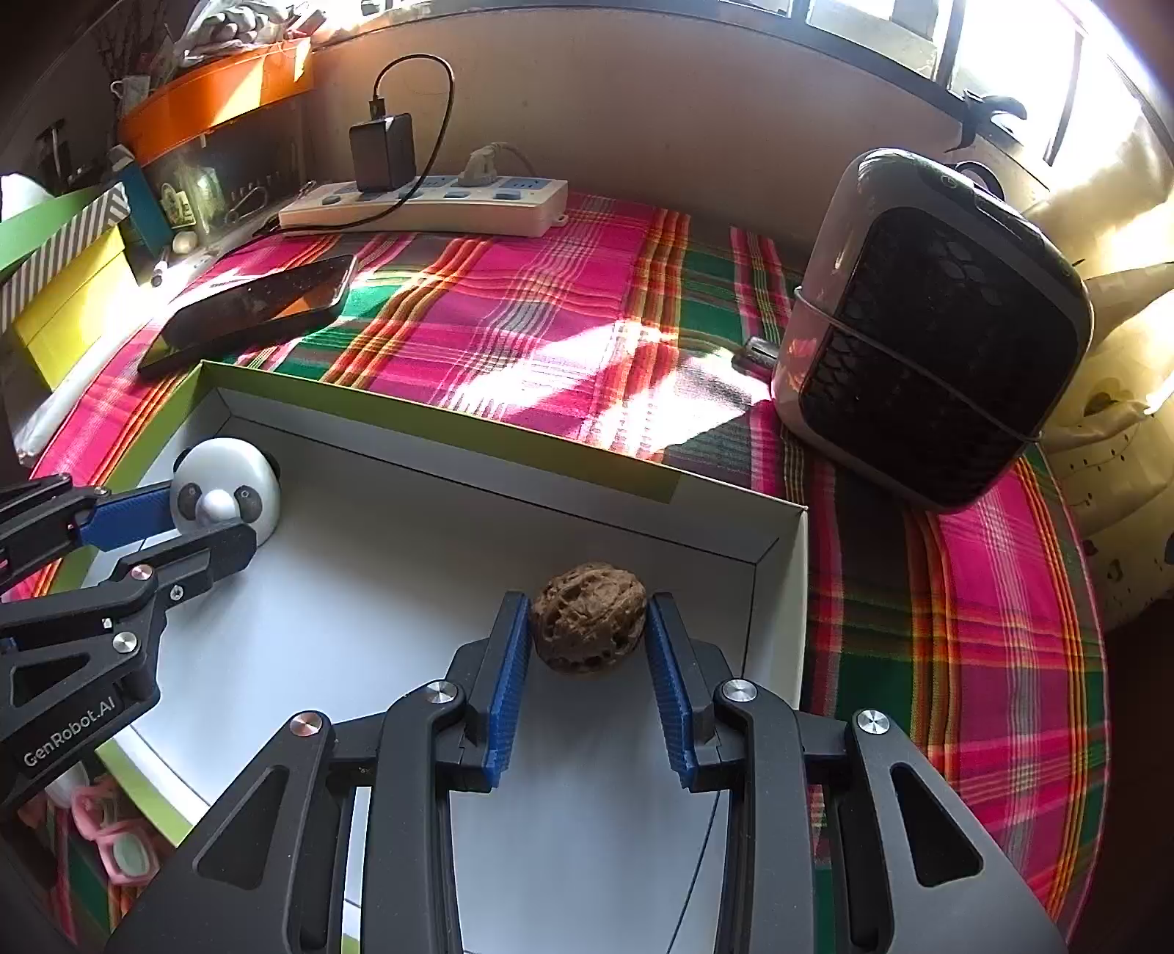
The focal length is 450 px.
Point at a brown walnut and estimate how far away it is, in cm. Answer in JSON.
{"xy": [589, 624], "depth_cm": 10.2}
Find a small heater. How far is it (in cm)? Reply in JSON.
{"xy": [932, 323], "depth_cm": 10.8}
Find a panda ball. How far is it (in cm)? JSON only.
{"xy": [224, 492], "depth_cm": 11.6}
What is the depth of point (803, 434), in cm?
16.9
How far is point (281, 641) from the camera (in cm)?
11.4
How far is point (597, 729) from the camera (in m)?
0.111
